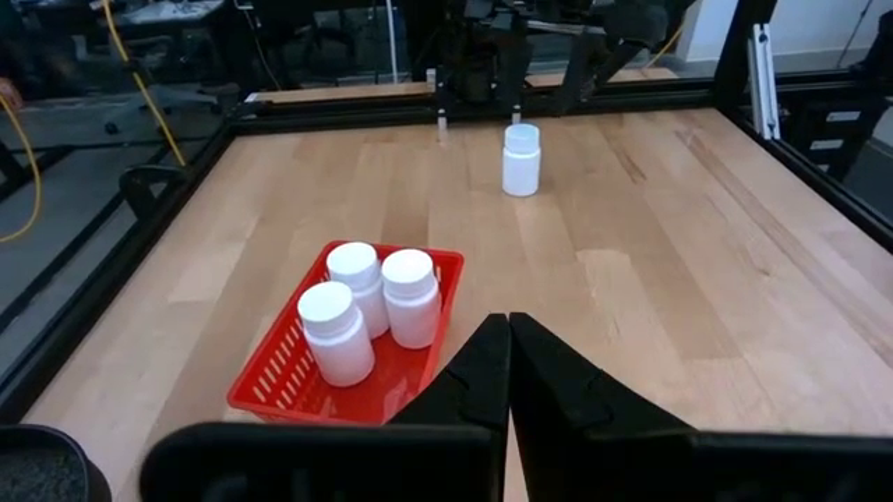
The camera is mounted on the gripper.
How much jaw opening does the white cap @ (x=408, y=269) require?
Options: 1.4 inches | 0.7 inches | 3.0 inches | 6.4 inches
1.4 inches
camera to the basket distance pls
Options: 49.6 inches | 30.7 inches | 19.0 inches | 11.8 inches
11.8 inches
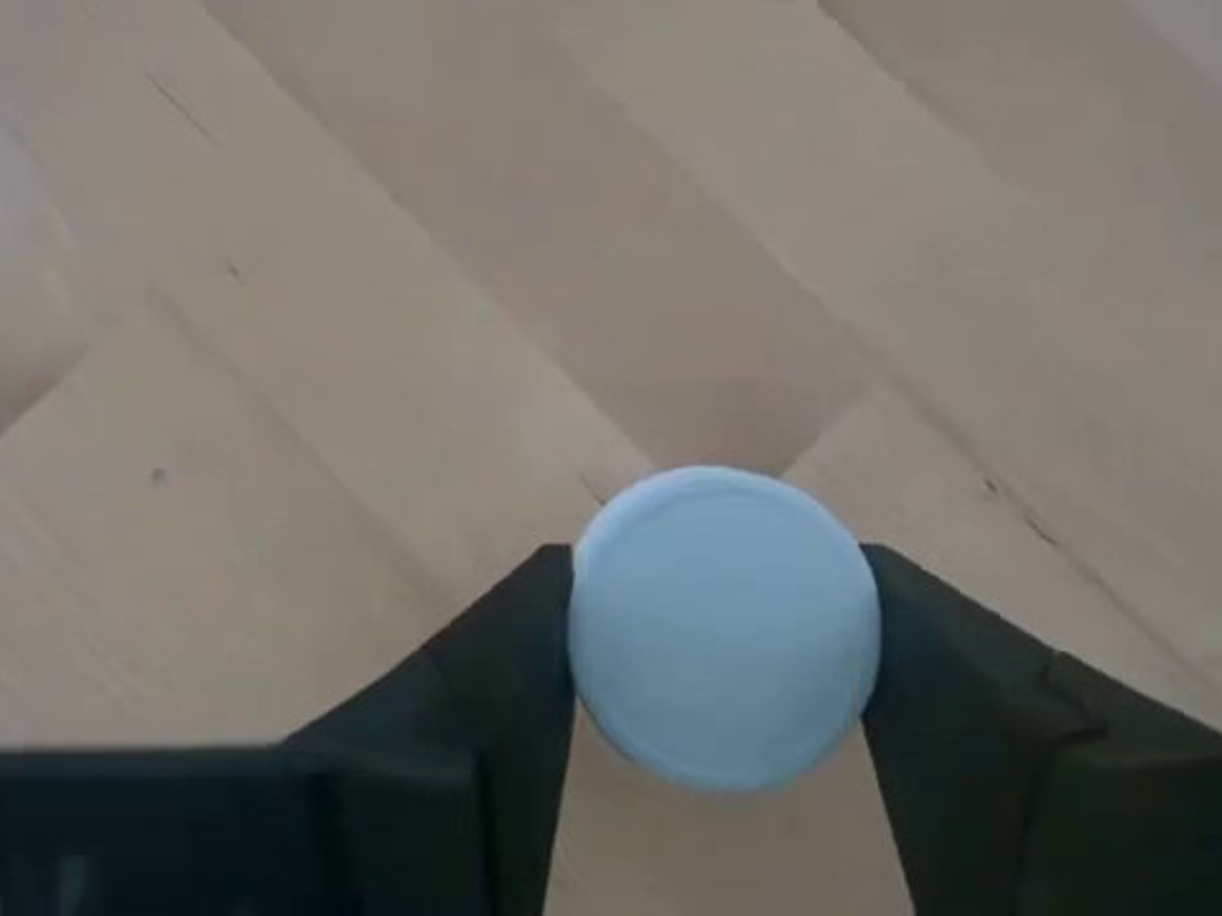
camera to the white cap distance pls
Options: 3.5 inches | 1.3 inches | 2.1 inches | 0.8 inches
3.5 inches
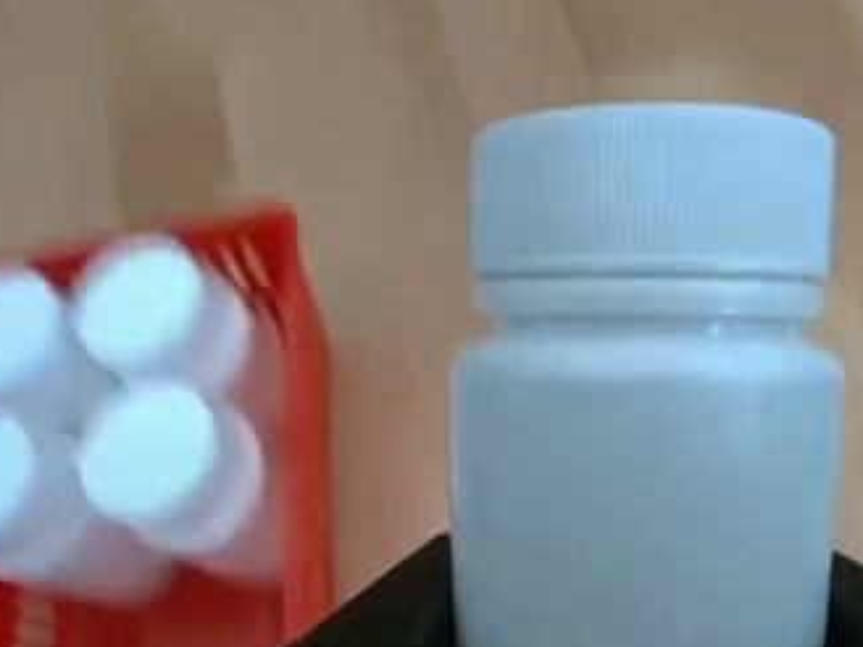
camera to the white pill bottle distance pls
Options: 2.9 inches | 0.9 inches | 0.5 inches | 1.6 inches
2.9 inches
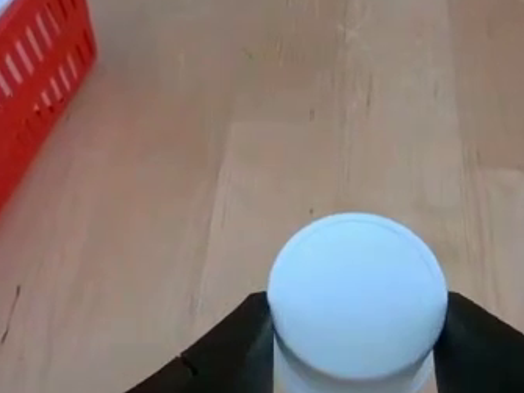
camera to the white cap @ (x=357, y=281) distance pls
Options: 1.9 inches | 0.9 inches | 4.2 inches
4.2 inches
